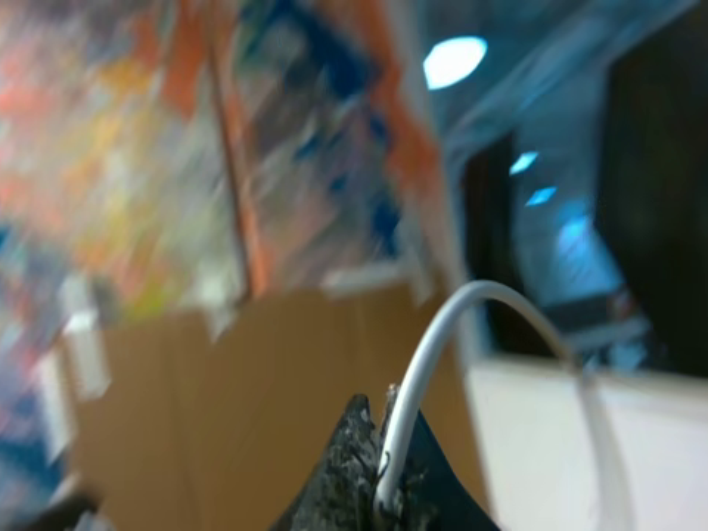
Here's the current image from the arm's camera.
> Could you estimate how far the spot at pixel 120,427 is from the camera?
897 millimeters.
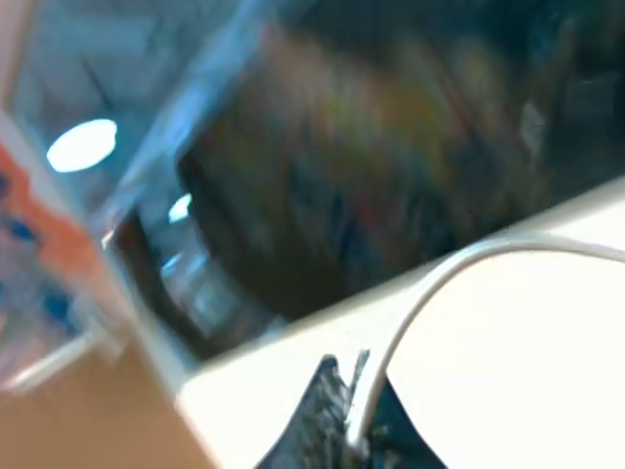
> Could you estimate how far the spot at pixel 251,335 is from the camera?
1016 millimeters.
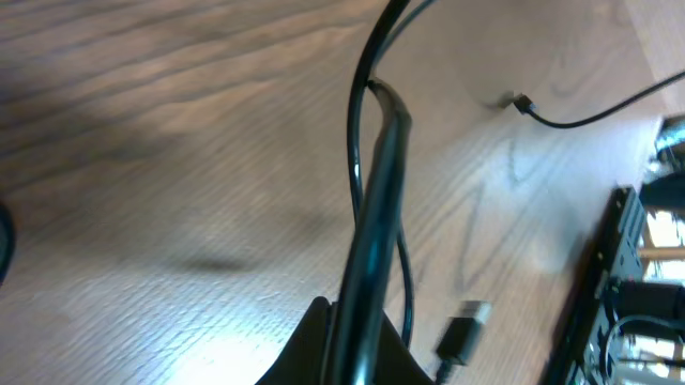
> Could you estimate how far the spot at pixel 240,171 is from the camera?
210 millimeters.
